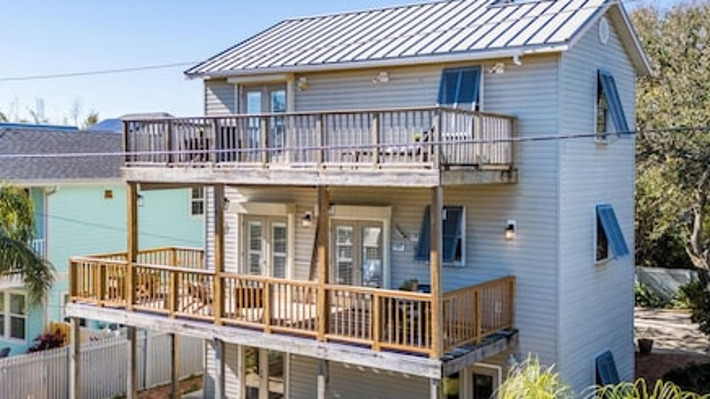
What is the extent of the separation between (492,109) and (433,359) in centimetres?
508

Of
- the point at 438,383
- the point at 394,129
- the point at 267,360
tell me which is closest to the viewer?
the point at 438,383

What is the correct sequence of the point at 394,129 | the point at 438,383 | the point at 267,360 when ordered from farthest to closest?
the point at 267,360
the point at 394,129
the point at 438,383

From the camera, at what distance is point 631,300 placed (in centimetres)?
1658

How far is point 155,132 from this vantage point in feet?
49.9

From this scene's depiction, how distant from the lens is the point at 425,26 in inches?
626

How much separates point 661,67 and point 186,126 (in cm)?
1456

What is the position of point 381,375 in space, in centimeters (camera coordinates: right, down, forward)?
(56, 366, 1508)

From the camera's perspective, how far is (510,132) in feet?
44.4

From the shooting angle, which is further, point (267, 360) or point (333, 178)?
point (267, 360)

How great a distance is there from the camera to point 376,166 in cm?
1219

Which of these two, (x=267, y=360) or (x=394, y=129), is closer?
(x=394, y=129)

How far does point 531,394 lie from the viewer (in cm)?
528

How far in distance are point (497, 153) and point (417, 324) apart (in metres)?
3.48

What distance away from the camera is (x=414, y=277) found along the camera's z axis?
1477 cm

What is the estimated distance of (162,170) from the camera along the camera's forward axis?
14901mm

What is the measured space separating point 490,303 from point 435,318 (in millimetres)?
2120

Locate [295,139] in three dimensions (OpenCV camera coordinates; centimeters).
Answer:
(-113, -115, 1420)

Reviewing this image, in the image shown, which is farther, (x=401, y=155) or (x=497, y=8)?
(x=497, y=8)

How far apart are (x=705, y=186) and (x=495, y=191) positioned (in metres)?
8.48

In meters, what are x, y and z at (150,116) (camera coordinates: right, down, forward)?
(-4.35, -1.77, 16.11)

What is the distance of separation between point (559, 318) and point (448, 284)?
92.6 inches

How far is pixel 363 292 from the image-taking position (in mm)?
12099
